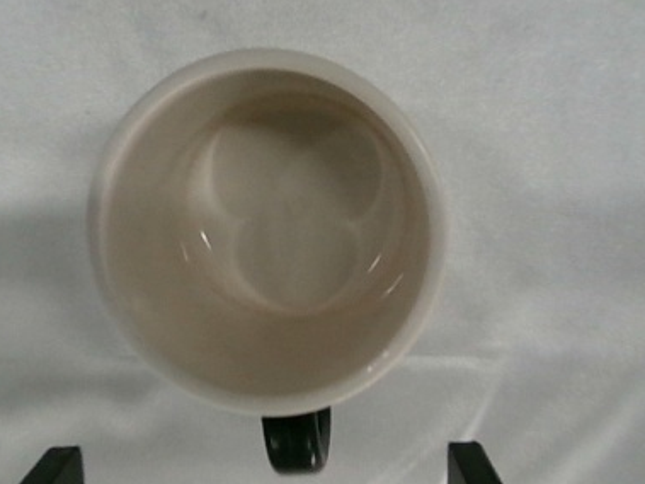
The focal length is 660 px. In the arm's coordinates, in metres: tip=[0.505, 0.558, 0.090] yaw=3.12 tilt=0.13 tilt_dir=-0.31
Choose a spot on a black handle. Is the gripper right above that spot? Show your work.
Black handle: pixel (298, 440)
Spot straight below the gripper: (310, 353)
Error right in the image ~ -0.001 m
Error up in the image ~ -0.023 m
Image right, in the arm's axes = (cos(yaw), sin(yaw)) = (cos(3.12), sin(3.12)) = (-1.000, 0.022)
Image up, in the arm's axes = (-sin(yaw), cos(yaw)) = (-0.022, -1.000)
Move = error right * image right + error up * image up = -0.001 * (-1.000, 0.022) + (-0.023) * (-0.022, -1.000) = (0.002, 0.023) m
New position = tip + move = (0.505, 0.558) + (0.002, 0.023) = (0.507, 0.581) m
Length of the move = sqrt(0.002**2 + 0.023**2) = 0.023 m
Lined up (within 0.02 m)? 0.023 >= 0.02, so no
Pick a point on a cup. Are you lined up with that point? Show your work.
Cup: pixel (268, 207)
Spot straight below the gripper: (310, 353)
Error right in the image ~ -0.014 m
Error up in the image ~ 0.058 m
Image right, in the arm's axes = (cos(yaw), sin(yaw)) = (cos(3.12), sin(3.12)) = (-1.000, 0.022)
Image up, in the arm's axes = (-sin(yaw), cos(yaw)) = (-0.022, -1.000)
Move = error right * image right + error up * image up = -0.014 * (-1.000, 0.022) + 0.058 * (-0.022, -1.000) = (0.013, -0.058) m
New position = tip + move = (0.505, 0.558) + (0.013, -0.058) = (0.518, 0.500) m
Length of the move = sqrt(0.013**2 + (-0.058)**2) = 0.059 m
Lined up (within 0.02 m)? 0.059 >= 0.02, so no
